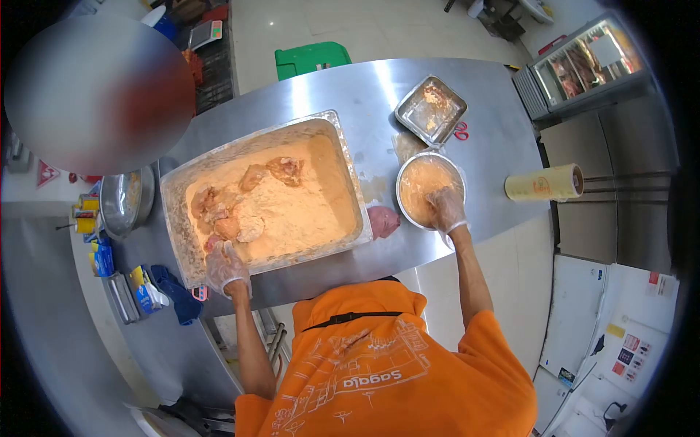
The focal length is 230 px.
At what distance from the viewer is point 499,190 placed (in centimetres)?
66.5

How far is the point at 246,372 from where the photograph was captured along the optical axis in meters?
0.371

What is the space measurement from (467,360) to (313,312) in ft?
1.303

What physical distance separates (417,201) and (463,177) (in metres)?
0.169

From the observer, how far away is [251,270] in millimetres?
505

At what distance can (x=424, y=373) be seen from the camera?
243mm

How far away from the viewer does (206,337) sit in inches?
25.11

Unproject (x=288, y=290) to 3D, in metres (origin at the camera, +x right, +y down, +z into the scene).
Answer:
(-0.172, 0.213, 0.670)

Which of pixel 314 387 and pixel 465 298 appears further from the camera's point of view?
pixel 465 298

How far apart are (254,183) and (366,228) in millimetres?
335

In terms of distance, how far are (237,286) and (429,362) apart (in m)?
0.427

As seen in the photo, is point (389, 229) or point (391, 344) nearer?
point (391, 344)

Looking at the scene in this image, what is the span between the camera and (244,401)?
11.07 inches

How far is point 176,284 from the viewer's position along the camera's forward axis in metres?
0.604

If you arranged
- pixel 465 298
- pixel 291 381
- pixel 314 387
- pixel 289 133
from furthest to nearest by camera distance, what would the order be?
pixel 289 133 → pixel 465 298 → pixel 291 381 → pixel 314 387

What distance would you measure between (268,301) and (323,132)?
540 millimetres

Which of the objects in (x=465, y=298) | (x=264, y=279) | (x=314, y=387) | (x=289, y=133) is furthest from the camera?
(x=264, y=279)

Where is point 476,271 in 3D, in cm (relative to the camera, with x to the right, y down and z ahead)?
(31.3, 11.4, 44.9)

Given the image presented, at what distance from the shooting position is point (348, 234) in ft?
1.855

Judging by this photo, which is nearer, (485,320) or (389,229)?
(485,320)

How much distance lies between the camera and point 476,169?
26.52 inches

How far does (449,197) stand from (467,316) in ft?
0.952

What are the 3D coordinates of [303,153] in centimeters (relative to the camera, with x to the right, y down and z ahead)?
(-11.2, -19.9, 61.5)
